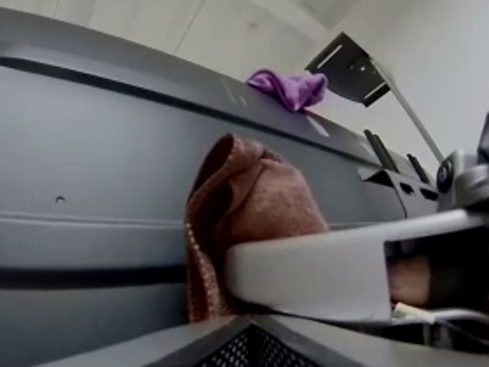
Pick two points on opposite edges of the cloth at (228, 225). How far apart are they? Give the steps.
Actual size ≈ 7.2 cm
Edge pixels: (187, 264), (293, 166)
Size in the image = √((293 − 187)² + (264 − 166)²) = 144 px
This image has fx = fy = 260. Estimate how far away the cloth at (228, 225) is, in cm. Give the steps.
Depth = focal length × actual size ÷ size in the image = 260 × 7.2 ÷ 144 = 13.0 cm
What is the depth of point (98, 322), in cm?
10.6
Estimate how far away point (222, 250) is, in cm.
12.0
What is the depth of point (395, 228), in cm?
7.3
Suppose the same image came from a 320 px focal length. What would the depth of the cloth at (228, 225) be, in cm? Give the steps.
Depth = focal length × actual size ÷ size in the image = 320 × 7.2 ÷ 144 = 16.0 cm
